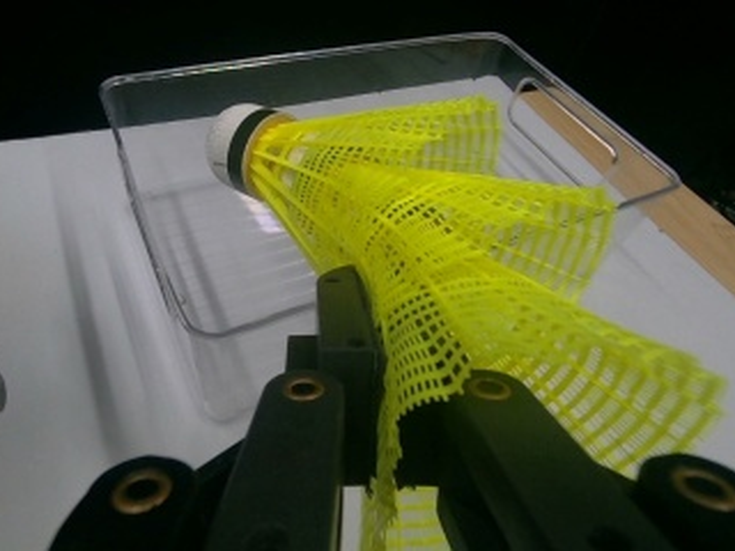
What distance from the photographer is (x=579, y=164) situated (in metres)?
0.398

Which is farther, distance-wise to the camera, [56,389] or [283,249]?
[283,249]

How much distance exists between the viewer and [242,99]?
0.284 m

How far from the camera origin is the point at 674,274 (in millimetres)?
345

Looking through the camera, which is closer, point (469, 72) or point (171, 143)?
point (171, 143)

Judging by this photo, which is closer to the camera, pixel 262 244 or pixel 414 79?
pixel 262 244

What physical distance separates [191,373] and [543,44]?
1280 mm

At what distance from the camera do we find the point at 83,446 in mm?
200

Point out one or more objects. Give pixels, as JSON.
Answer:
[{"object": "skirt", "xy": [458, 276]}]

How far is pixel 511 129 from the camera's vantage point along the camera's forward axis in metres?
0.409

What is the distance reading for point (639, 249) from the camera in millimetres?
355

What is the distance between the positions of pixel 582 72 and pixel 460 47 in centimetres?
117.4

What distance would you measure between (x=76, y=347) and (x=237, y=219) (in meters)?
0.115

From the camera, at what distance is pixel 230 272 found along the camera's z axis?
0.271m

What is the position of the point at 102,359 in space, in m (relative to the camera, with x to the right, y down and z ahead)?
(-0.125, 0.040, 0.225)

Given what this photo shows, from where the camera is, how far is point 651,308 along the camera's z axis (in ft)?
1.052

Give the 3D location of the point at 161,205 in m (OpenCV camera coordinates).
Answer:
(-0.123, -0.042, 0.287)

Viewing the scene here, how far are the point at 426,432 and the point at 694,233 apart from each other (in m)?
0.413
